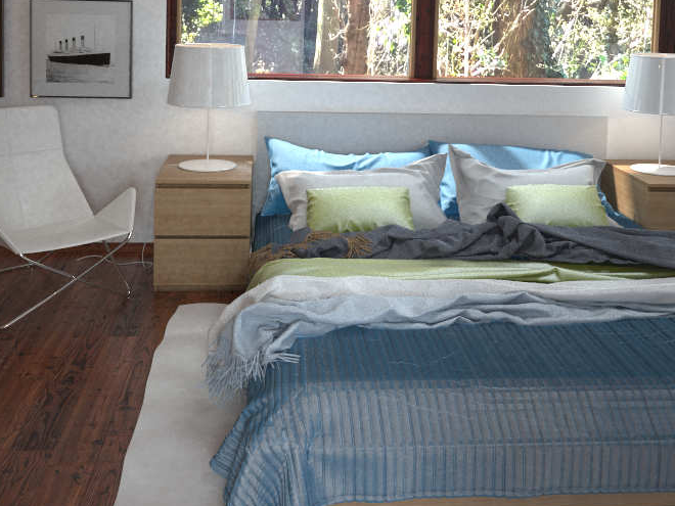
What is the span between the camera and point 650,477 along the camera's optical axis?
257 cm

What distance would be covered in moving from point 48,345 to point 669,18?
3.55 m

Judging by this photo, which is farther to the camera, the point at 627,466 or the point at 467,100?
the point at 467,100

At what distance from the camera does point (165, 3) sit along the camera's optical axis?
4.40 m

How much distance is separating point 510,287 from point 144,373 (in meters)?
1.33

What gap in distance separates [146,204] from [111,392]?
5.39 feet

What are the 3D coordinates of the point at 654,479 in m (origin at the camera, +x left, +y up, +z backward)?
(-0.85, -0.59, -2.57)

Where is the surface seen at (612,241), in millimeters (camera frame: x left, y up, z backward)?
(-1062, 44, -3519)

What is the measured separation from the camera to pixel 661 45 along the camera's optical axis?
4803mm

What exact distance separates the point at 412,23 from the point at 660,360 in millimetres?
2447

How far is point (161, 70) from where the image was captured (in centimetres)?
450

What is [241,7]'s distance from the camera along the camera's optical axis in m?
4.58

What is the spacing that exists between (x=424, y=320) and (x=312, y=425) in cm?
67

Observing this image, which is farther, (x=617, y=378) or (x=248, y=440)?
(x=617, y=378)

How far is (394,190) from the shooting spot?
4057mm

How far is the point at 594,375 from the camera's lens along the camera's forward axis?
2.71 metres

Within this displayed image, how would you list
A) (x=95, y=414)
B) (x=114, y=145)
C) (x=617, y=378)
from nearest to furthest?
1. (x=617, y=378)
2. (x=95, y=414)
3. (x=114, y=145)

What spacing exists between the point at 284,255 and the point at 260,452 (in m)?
1.29

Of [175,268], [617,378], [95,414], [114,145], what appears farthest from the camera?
[114,145]

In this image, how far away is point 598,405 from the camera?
8.57ft

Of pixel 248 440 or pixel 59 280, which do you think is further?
pixel 59 280

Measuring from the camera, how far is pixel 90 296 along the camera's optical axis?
162 inches

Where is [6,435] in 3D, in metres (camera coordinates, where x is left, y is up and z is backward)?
(1.01, -0.54, -2.93)
